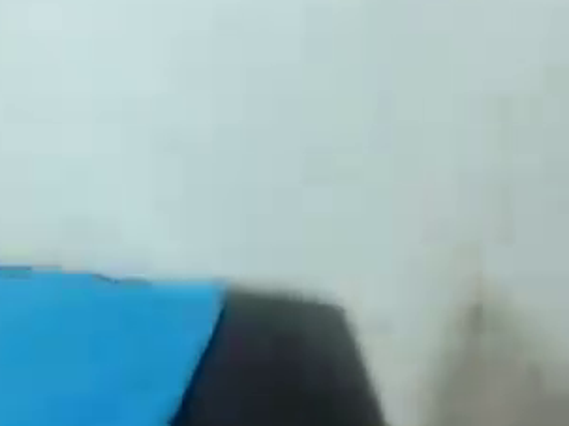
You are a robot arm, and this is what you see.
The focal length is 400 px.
- real distance the surface at (558, 194) to the surface at (568, 89): 0.170 metres
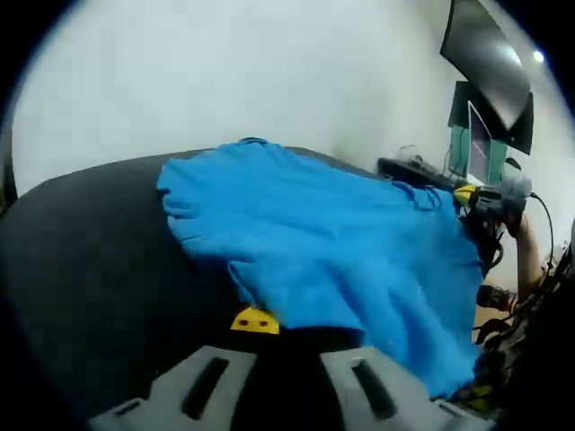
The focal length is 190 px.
- real distance the surface at (181, 88) to the surface at (208, 74): 0.093 metres
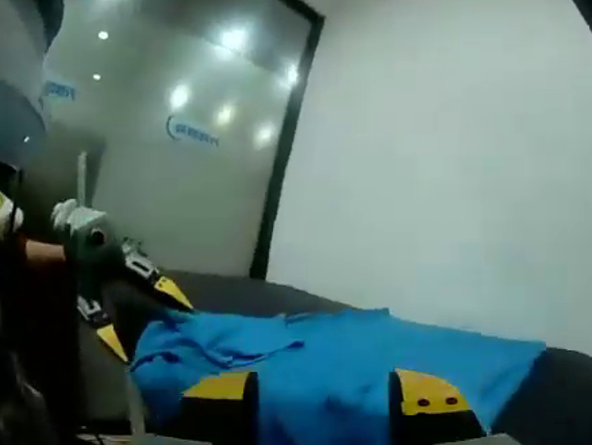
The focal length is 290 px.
- real distance the plain white wall @ (492, 175) to the surface at (354, 252): 0.511 metres
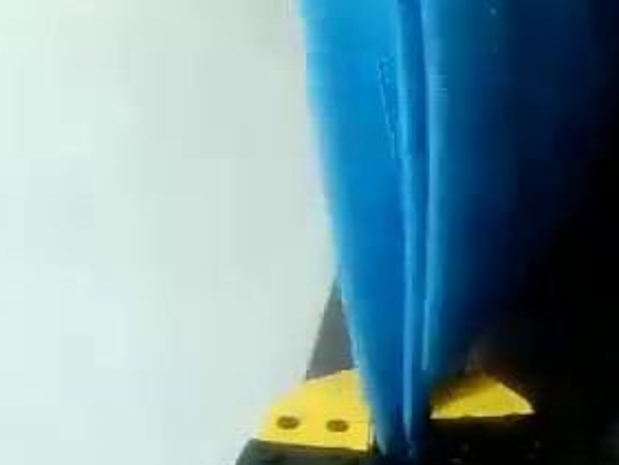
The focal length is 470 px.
- real distance the surface at (267, 124) to the surface at (157, 245): 0.297 metres
